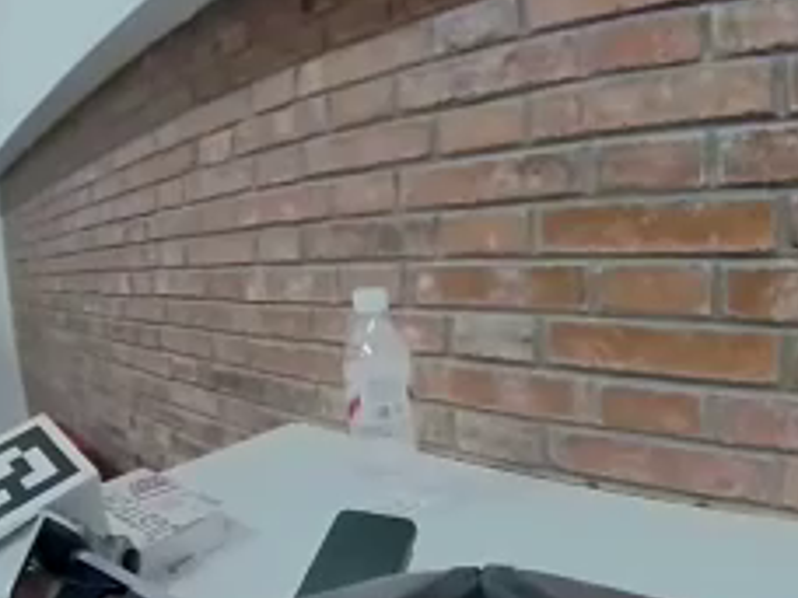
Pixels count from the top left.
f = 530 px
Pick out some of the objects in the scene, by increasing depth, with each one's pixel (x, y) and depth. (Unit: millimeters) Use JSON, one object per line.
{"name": "white box", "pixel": [173, 526], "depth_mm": 423}
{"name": "clear plastic bottle", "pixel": [376, 358], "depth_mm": 480}

